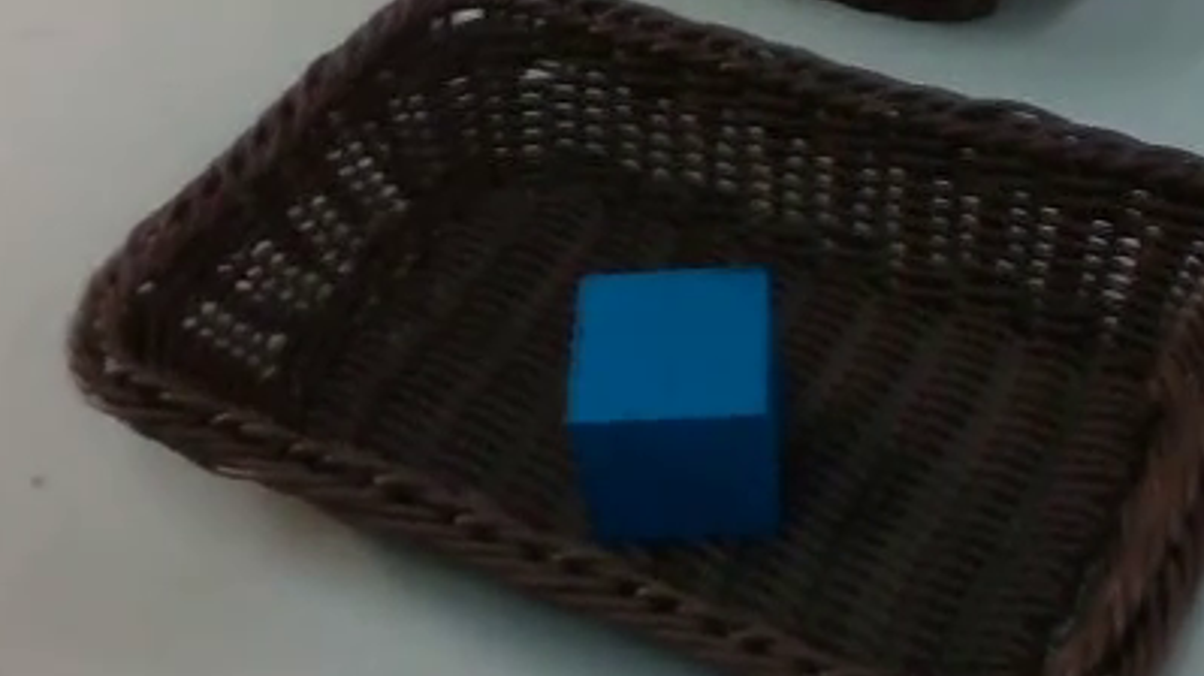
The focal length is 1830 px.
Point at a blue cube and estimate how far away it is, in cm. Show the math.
Location: (674, 405)
Edge pixels: (667, 269), (681, 540)
Apparent span = √((681 − 667)² + (540 − 269)²) = 271 px
Physical span ≈ 7.0 cm
Depth = focal length × physical span / apparent span = 1830 × 7.0 / 271 = 47.3 cm
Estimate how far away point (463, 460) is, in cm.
50.1
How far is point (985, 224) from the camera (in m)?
0.52
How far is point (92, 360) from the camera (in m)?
0.47
